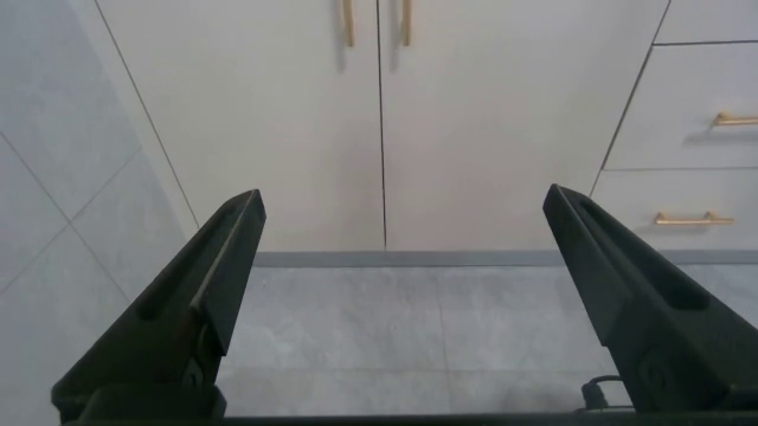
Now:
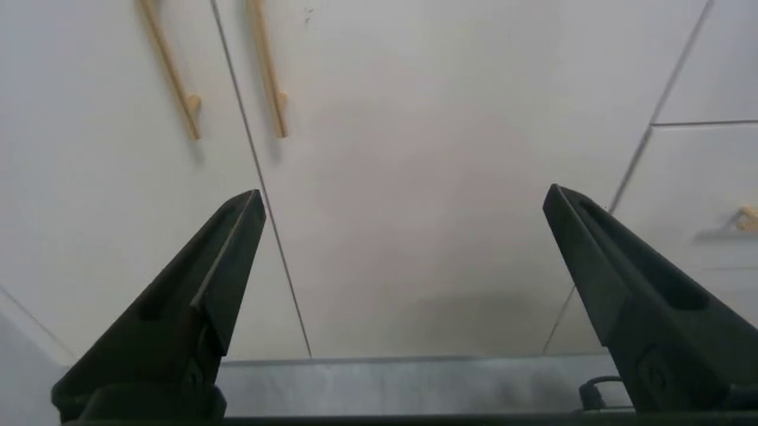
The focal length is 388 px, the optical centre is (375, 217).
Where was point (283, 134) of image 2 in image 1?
[407, 42]
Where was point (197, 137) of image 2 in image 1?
[350, 45]
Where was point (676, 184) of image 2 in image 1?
[670, 91]
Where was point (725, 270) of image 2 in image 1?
[709, 171]
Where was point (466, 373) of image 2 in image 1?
[503, 277]
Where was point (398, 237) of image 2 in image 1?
[472, 130]
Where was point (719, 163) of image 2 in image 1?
[699, 75]
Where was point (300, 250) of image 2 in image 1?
[401, 140]
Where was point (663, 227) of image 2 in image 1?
[662, 129]
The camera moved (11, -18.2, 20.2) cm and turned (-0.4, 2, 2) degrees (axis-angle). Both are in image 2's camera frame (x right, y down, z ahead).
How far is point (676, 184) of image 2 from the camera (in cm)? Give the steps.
In image 1: (670, 91)
Lens distortion: small
Without the rotation = (670, 91) rotated by (0.4, -2, -2) degrees = (645, 81)
Parallax in y = 81 - 184 = -103 px
Pixels from centre = 81 - 217 = -136 px
Depth = (focal length * move down - pixels from centre * move ahead) / parallax = (388 * (-18.2) - (-136) * 20.2) / (-103) = (-7061.6 - (-2747.2)) / (-103) = -4314.4 / (-103) = 41.9 cm
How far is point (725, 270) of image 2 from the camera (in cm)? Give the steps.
In image 1: (709, 171)
Lens distortion: too large to triangulate
Estimated depth: about 51.8 cm
